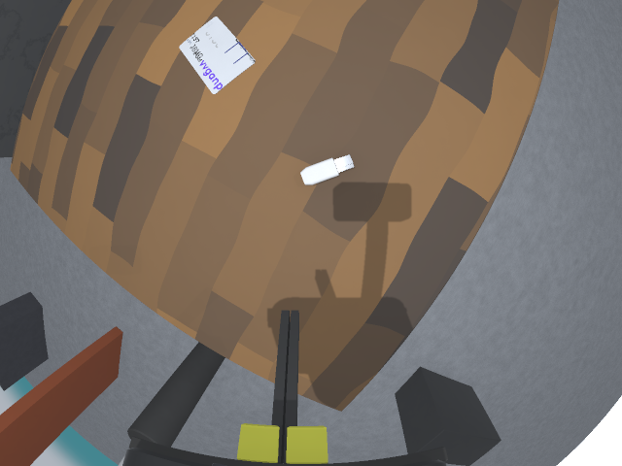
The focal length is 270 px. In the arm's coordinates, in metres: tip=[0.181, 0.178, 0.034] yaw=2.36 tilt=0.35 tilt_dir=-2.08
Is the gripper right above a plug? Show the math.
Plug: pixel (326, 170)
Where the gripper would land: (311, 254)
Offset right in the image ≈ 0.014 m
Offset up in the image ≈ 0.078 m
Image right, in the arm's axes = (cos(yaw), sin(yaw)) = (cos(2.36), sin(2.36)) = (-0.710, 0.704)
Image up, in the arm's axes = (-sin(yaw), cos(yaw)) = (-0.704, -0.710)
Move = offset right × image right + offset up × image up = 0.014 × (-0.710, 0.704) + 0.078 × (-0.704, -0.710) = (-0.065, -0.046) m
Target = tip + move = (0.181, 0.178) + (-0.065, -0.046) = (0.116, 0.132) m
Distance to move = √((-0.065)² + (-0.046)²) = 0.080 m
Lined up (within 0.02 m)? 0.080 ≥ 0.02, so no
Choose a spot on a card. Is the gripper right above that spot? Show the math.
Card: pixel (216, 54)
Where the gripper would land: (311, 254)
Offset right in the image ≈ -0.095 m
Offset up in the image ≈ 0.207 m
Image right, in the arm's axes = (cos(yaw), sin(yaw)) = (cos(2.36), sin(2.36)) = (-0.710, 0.704)
Image up, in the arm's axes = (-sin(yaw), cos(yaw)) = (-0.704, -0.710)
Move = offset right × image right + offset up × image up = -0.095 × (-0.710, 0.704) + 0.207 × (-0.704, -0.710) = (-0.078, -0.214) m
Target = tip + move = (0.181, 0.178) + (-0.078, -0.214) = (0.103, -0.036) m
Distance to move = √((-0.078)² + (-0.214)²) = 0.228 m
Lined up (within 0.02 m)? 0.228 ≥ 0.02, so no
